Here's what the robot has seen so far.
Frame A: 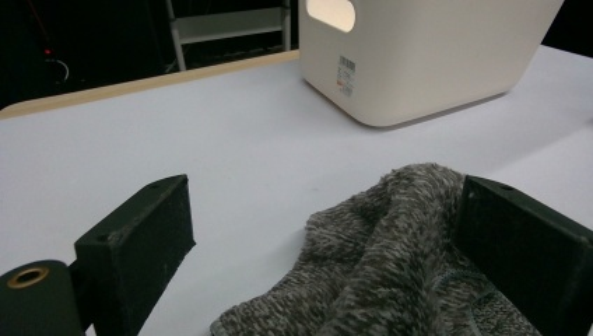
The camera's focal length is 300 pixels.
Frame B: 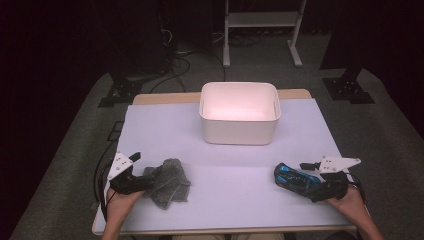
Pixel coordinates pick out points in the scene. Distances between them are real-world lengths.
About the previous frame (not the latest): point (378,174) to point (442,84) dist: 4.9 inches.
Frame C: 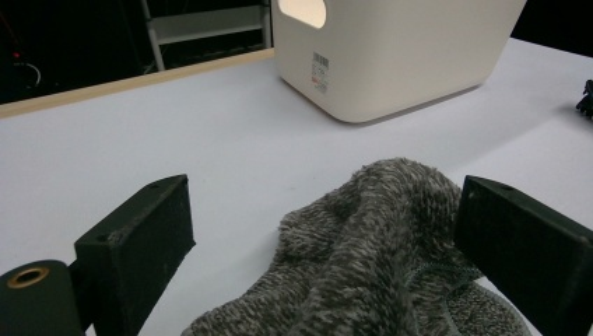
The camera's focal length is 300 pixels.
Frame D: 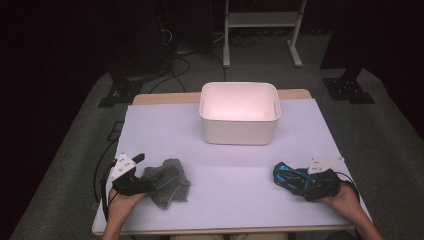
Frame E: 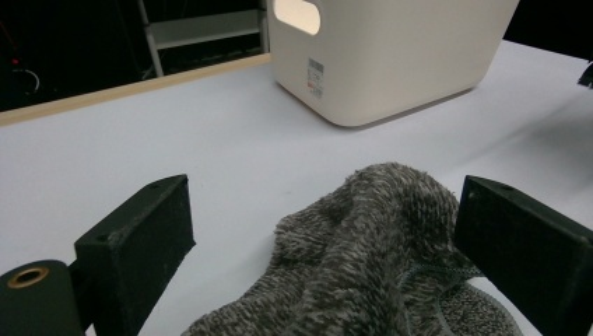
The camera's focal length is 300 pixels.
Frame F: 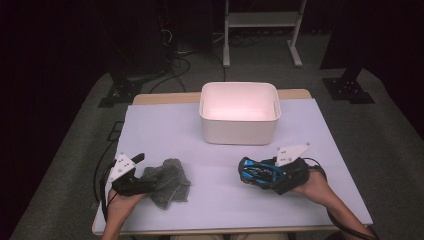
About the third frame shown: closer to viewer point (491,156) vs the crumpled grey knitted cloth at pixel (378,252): The crumpled grey knitted cloth at pixel (378,252).
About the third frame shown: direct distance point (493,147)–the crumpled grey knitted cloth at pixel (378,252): 9.4 inches.
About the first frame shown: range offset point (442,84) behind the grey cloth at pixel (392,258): 7.5 inches.
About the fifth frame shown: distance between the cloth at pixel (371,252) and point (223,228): 5.1 inches.
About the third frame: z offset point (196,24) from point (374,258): 57.8 inches.
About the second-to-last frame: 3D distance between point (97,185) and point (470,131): 14.2 inches.
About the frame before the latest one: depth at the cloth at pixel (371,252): 4.7 inches.
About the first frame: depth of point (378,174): 10.2 inches.
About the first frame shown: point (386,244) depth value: 4.7 inches.
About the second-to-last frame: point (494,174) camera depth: 10.4 inches.
